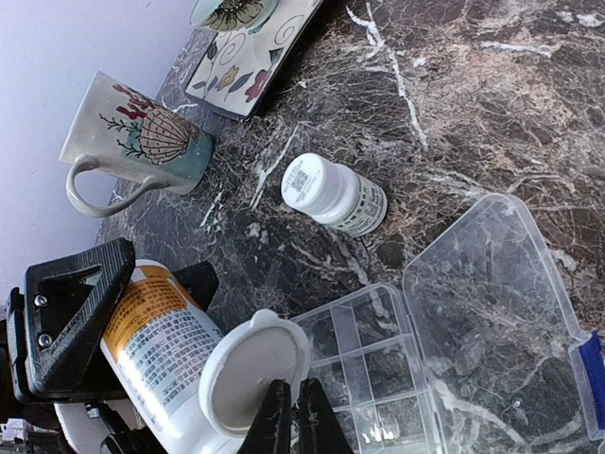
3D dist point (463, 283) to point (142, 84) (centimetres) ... 68.9
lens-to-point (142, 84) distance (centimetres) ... 58.8
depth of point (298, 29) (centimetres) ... 24.1
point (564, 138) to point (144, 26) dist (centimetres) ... 71.7
